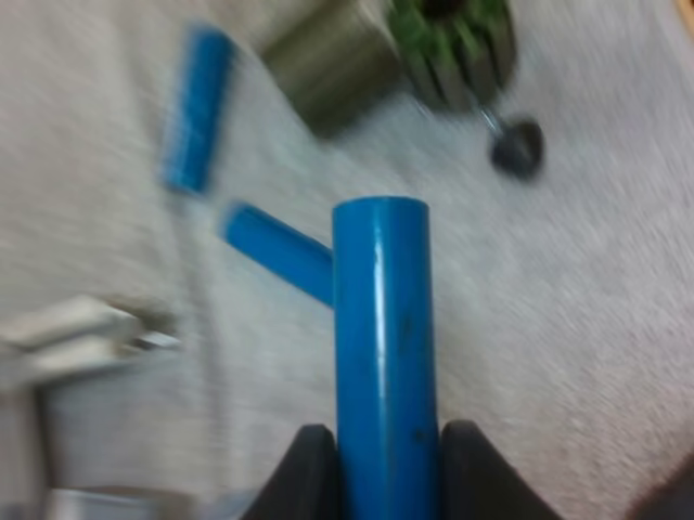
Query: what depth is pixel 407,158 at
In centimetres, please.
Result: I'd say 24.8 cm.
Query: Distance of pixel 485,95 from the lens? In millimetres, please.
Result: Maybe 230 mm.
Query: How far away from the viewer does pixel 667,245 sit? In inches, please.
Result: The camera is 8.5 in from pixel 667,245.
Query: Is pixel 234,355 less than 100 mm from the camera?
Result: no
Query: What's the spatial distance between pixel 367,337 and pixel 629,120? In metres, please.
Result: Somewhere around 0.169 m.
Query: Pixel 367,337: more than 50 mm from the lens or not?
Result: yes
